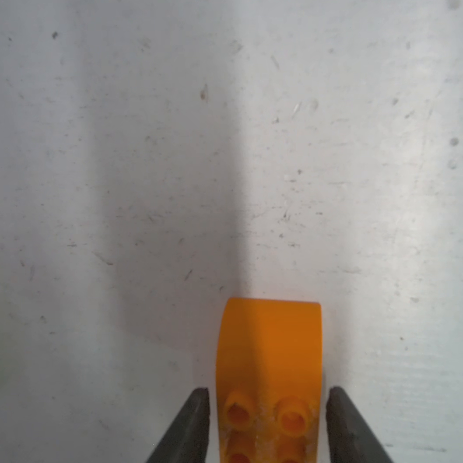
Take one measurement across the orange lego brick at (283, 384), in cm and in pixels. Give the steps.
True size ≈ 2.9 cm
Endpoints: (215, 384), (321, 384)
Size in the image = 321 − 215 = 106 px
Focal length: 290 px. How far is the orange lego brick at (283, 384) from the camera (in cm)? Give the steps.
Depth = focal length × true size / size in the image = 290 × 2.9 / 106 = 7.9 cm
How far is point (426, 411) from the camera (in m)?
0.101
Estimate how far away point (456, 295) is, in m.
0.089
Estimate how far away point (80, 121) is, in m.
0.090
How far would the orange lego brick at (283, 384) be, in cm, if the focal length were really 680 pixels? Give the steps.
Depth = focal length × true size / size in the image = 680 × 2.9 / 106 = 18.6 cm
